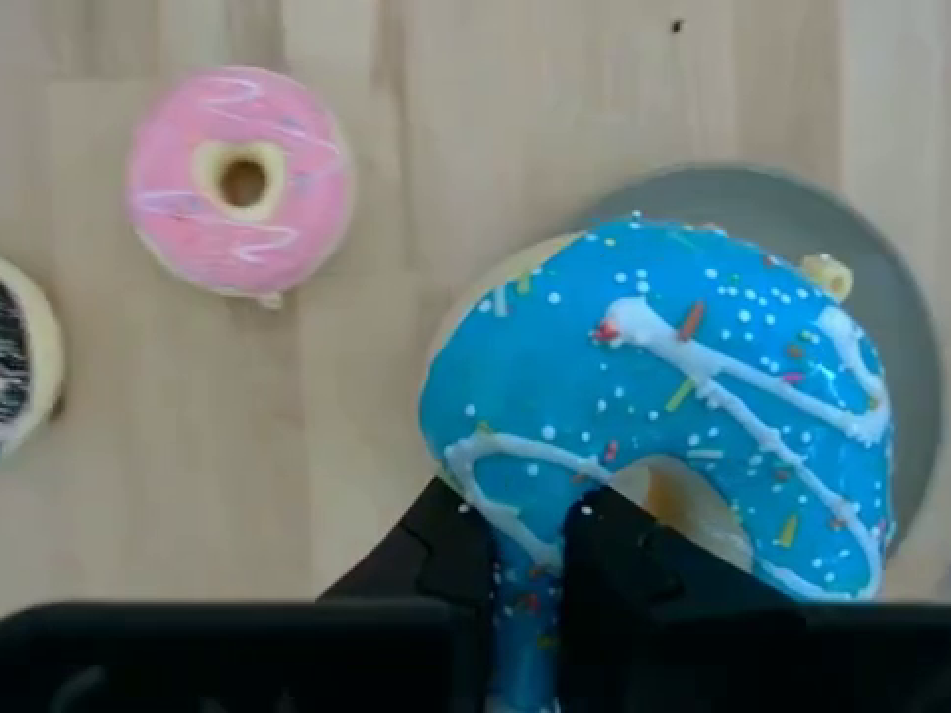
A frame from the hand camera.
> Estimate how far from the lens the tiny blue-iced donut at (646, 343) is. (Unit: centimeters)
8.1 cm.
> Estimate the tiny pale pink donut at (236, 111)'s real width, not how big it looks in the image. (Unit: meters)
0.076 m.
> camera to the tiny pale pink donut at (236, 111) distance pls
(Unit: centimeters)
22.4 cm.
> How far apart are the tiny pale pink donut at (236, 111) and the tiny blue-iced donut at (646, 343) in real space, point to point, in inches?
7.6 in.
